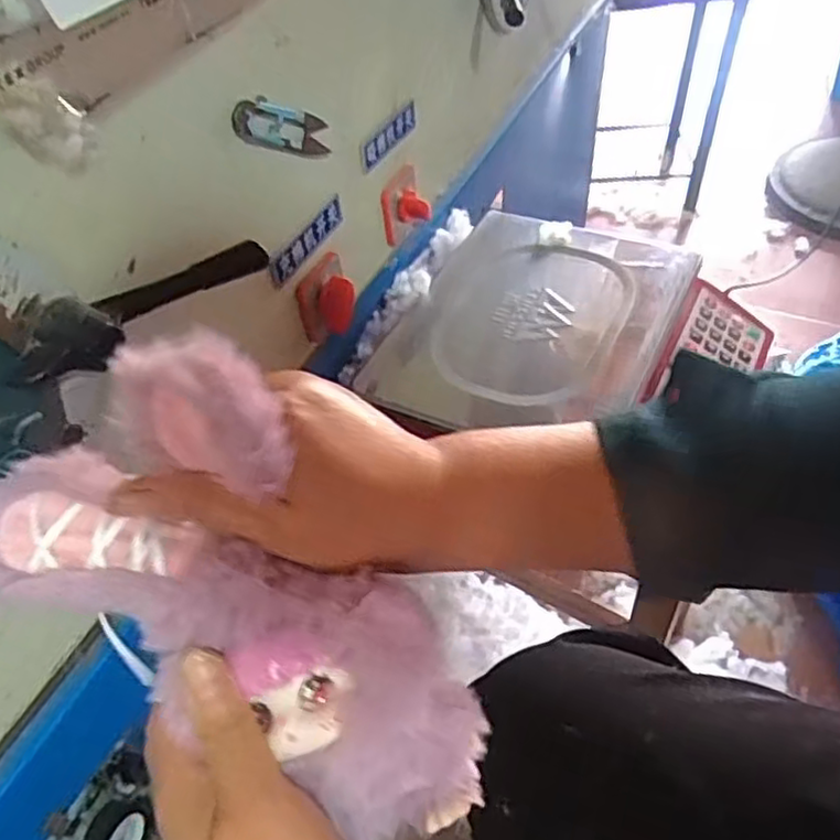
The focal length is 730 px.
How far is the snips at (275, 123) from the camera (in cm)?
52.5
